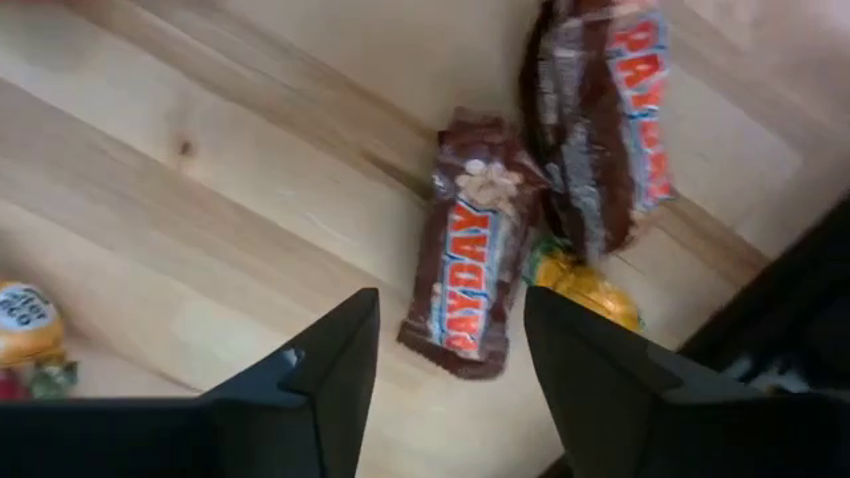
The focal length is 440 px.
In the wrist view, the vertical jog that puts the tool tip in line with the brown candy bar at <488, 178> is 1.1 inches up.
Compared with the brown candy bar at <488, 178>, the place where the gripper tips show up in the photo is lower.
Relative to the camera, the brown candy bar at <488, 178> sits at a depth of 5.0 inches.
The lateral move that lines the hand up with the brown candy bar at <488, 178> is 0.3 inches right.
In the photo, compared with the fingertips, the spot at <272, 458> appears lower.
